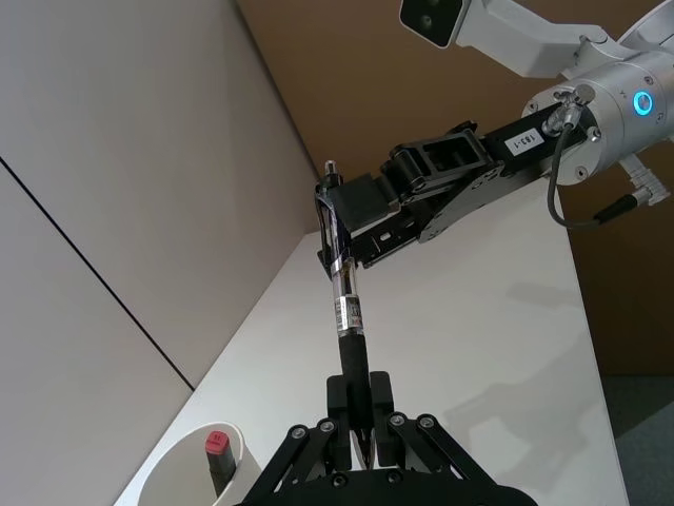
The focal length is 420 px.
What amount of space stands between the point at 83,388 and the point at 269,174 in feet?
1.786

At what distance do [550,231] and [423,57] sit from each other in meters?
0.375

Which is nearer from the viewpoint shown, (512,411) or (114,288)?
(512,411)

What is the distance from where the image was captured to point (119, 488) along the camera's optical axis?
523 mm

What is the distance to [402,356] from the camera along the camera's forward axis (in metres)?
0.489

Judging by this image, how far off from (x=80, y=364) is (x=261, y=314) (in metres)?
0.270

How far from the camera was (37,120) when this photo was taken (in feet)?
1.655

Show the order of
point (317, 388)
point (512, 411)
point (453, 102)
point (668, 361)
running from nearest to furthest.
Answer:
point (512, 411) → point (317, 388) → point (453, 102) → point (668, 361)

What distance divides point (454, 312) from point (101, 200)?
0.496m

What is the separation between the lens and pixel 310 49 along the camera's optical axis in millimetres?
798

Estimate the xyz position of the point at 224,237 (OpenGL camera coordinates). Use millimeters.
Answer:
(-203, 31, -759)

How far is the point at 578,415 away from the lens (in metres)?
0.367

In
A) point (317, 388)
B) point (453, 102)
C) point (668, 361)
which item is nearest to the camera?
point (317, 388)

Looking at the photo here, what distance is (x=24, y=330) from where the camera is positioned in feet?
1.516

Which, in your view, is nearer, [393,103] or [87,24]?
[87,24]

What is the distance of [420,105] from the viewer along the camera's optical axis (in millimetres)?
789

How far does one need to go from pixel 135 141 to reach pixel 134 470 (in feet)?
1.521

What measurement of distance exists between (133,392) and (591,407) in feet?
1.788

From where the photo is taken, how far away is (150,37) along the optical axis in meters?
0.664

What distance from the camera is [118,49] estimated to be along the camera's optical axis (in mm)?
612

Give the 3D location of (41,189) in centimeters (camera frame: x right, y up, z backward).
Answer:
(-35.7, 8.0, -49.8)

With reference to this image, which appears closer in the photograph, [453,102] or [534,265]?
[534,265]

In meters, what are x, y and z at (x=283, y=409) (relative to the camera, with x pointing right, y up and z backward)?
(-0.064, -0.190, -0.508)
